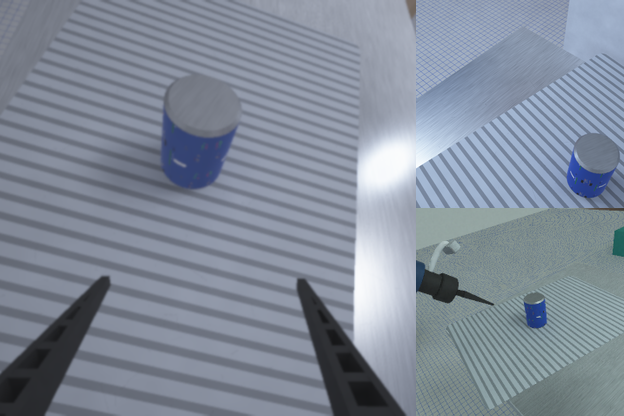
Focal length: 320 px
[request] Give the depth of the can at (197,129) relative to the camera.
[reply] Approximately 28.1 cm.
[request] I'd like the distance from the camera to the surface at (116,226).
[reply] The surface at (116,226) sits about 34.7 cm away.
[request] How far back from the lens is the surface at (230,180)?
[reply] That's 39.3 cm.
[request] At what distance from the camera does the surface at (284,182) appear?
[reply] Estimated at 40.5 cm.
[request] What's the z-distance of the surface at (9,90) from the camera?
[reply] About 39.6 cm.
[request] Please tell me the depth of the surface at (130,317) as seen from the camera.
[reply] Maybe 31.2 cm.
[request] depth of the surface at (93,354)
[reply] I'd estimate 29.5 cm.
